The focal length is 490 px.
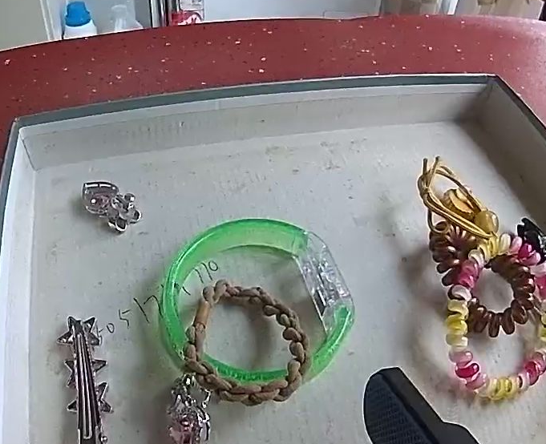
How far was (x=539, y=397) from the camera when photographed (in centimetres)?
18.6

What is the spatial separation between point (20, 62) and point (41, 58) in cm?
1.7

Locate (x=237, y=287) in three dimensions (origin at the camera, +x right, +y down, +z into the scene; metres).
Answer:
(-0.014, 0.026, 0.197)

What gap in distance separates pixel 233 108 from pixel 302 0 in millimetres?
1123

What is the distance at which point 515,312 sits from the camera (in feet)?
0.64

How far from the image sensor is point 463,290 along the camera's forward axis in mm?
190

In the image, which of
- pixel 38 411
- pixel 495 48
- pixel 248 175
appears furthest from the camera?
pixel 495 48

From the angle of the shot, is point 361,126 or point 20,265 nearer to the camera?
point 20,265

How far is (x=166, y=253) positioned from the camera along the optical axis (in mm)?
213

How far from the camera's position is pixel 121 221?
0.714 feet

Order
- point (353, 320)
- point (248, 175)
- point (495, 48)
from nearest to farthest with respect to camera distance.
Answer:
point (353, 320) < point (248, 175) < point (495, 48)

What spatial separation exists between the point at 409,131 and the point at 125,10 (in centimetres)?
104.5

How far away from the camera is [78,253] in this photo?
0.682ft

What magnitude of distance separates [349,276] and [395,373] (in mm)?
108

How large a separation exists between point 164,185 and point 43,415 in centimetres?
12.6

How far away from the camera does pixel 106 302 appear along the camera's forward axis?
0.635 ft

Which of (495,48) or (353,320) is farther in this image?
(495,48)

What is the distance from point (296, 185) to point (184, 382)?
12.0 centimetres

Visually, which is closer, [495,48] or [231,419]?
[231,419]

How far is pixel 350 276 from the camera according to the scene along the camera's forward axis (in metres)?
0.22

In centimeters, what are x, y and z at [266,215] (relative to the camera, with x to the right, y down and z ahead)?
(-0.3, -0.3, 23.3)

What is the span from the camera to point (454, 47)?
15.26 inches

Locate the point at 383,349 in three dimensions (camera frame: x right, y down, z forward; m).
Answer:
(0.047, 0.051, 0.194)
